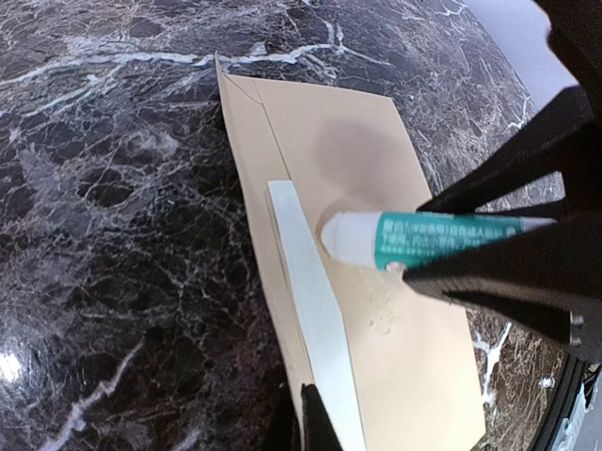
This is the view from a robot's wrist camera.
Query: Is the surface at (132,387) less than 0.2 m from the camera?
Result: Yep.
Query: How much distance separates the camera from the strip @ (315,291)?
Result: Around 0.123 m.
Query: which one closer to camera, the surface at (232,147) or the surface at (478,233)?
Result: The surface at (478,233).
